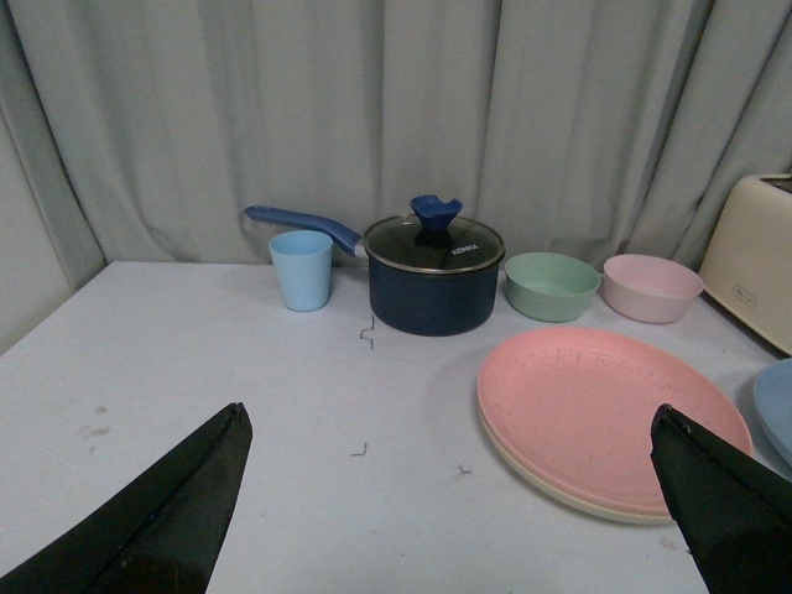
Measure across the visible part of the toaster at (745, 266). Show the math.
Actual size ≈ 18.2 cm
Endpoints: (745, 177), (745, 323)
Size in the image = 323 − 177 = 146 px
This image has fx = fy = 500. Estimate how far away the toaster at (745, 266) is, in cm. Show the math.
Depth = focal length × actual size ÷ size in the image = 500 × 18.2 ÷ 146 = 62.3 cm
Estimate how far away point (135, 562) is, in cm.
6.5
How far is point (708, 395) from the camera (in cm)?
44.8
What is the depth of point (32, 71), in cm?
55.5
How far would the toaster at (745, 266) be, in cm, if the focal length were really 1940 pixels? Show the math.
Depth = focal length × actual size ÷ size in the image = 1940 × 18.2 ÷ 146 = 241.8 cm
